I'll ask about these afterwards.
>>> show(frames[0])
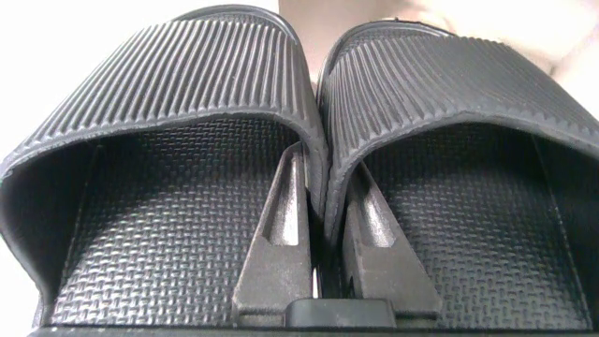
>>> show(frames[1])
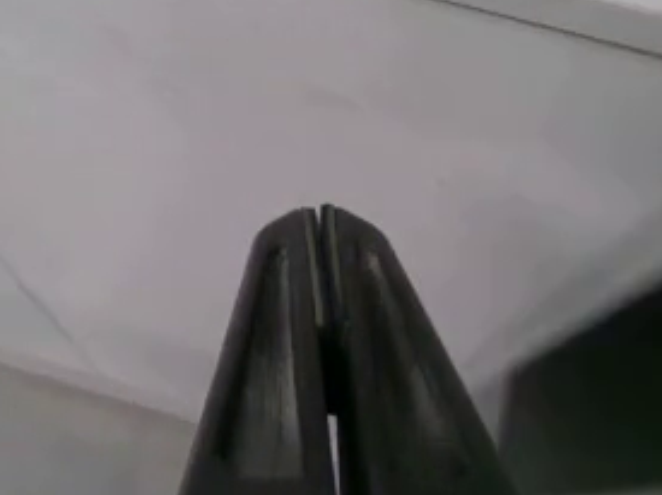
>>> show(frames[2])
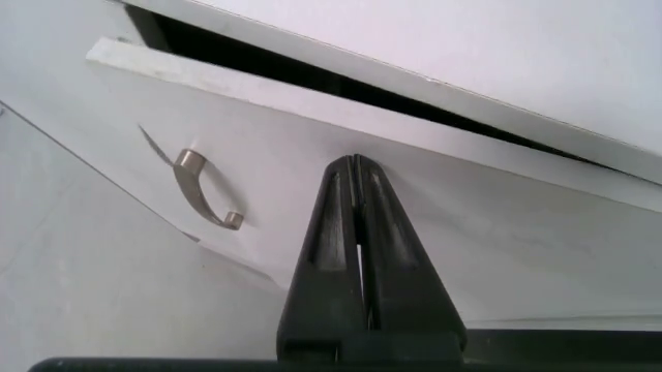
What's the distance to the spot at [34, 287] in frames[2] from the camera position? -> 85.3 centimeters
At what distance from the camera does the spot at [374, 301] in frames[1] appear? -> 11.6 centimeters
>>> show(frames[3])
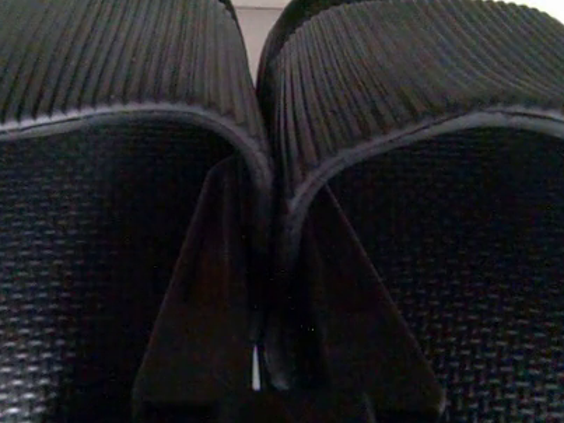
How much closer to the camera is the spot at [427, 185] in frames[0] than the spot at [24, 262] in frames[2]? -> 71.0 centimeters
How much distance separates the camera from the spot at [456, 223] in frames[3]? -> 15.3 centimeters
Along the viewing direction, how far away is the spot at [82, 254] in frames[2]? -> 87.8 centimeters
